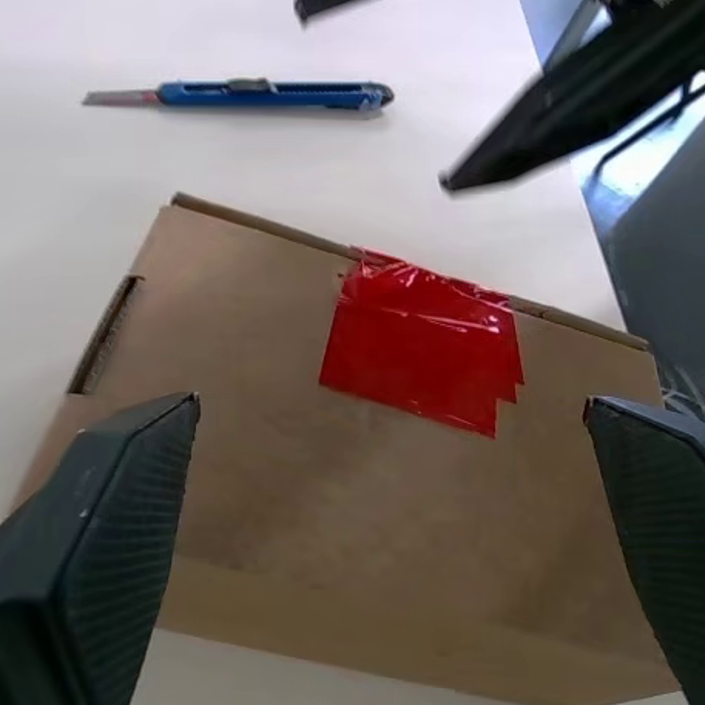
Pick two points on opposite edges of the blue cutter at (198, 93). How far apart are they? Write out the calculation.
Physical span: about 13.8 cm
Opposite edges: (91, 91), (394, 98)
Apparent span = sqrt((394 - 91)^2 + (98 - 91)^2) = 303 px
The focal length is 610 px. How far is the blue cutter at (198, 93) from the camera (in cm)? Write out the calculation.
Depth = focal length * physical span / apparent span = 610 * 13.8 / 303 = 27.8 cm
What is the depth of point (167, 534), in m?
0.085
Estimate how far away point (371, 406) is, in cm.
13.5
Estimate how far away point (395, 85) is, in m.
0.314
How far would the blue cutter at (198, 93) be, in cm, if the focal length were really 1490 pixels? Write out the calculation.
Depth = focal length * physical span / apparent span = 1490 * 13.8 / 303 = 67.9 cm
